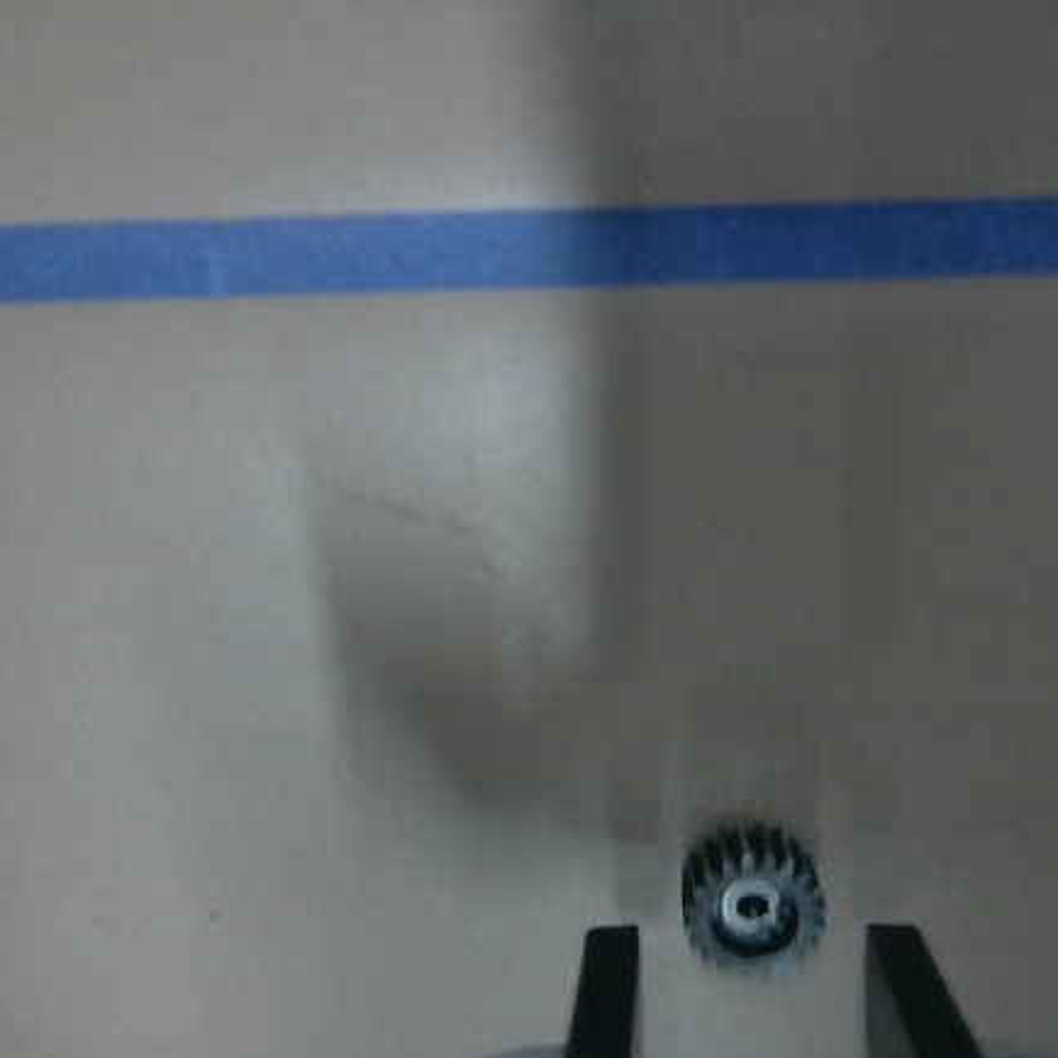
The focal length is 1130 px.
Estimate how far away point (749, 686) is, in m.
0.176
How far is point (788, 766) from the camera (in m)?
0.180
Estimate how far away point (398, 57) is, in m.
0.149
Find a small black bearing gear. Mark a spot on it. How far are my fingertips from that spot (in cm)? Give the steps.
Where the fingertips would meet: pixel (752, 994), depth ≈ 16.0 cm
Small black bearing gear: pixel (752, 900), depth ≈ 18.4 cm
Ahead = object depth − fingertip depth = 18.4 − 16.0 = 2.4 cm
Right of the fingertips ≈ 0.2 cm
Down from the fingertips ≈ -0.7 cm
Total distance = √(ahead² + right² + down²) = √(2.4² + 0.2² + (-0.7)²) = 2.5 cm
